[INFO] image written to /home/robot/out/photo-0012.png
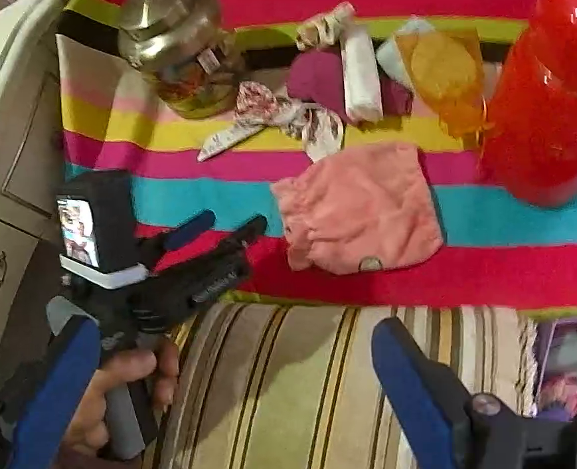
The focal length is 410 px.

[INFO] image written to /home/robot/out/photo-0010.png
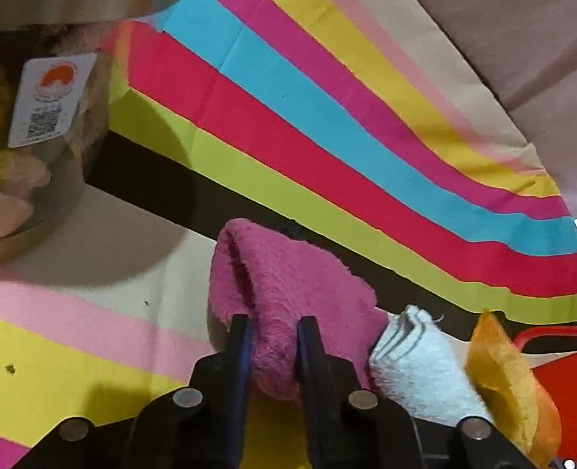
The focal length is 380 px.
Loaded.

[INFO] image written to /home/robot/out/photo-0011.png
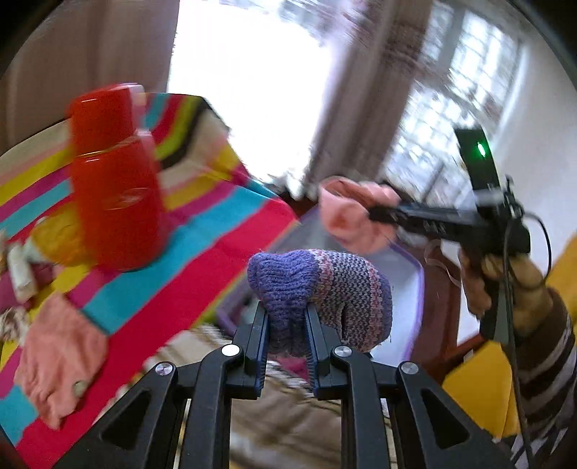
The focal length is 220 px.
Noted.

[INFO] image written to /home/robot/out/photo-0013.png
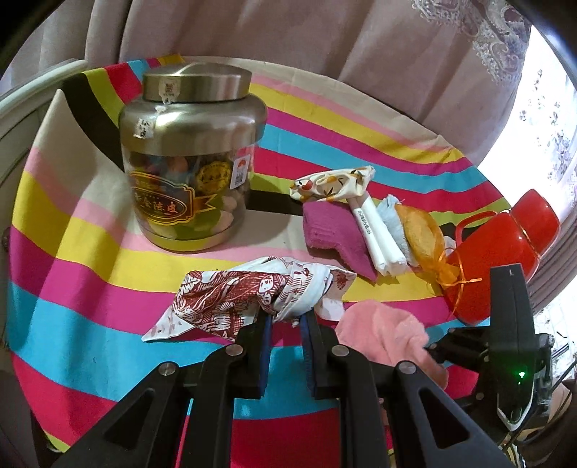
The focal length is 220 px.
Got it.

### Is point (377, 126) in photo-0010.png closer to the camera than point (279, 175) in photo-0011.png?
Yes

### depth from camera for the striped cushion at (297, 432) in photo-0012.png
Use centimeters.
29.6

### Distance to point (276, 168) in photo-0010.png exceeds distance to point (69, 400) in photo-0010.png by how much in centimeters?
16.9

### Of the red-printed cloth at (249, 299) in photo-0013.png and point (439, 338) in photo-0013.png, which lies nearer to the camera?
red-printed cloth at (249, 299) in photo-0013.png

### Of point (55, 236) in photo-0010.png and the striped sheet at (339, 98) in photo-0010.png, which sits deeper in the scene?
striped sheet at (339, 98) in photo-0010.png

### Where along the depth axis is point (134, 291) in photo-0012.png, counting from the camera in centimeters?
23.3

